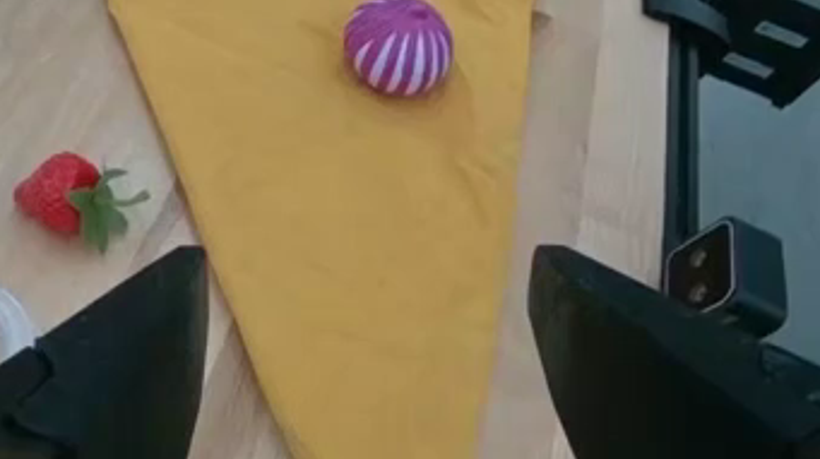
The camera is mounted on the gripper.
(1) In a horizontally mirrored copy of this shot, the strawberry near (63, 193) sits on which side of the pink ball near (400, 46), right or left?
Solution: Right
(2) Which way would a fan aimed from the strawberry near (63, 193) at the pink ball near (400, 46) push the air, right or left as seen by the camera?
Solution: Right
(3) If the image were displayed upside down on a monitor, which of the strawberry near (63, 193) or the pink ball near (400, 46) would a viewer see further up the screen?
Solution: The strawberry
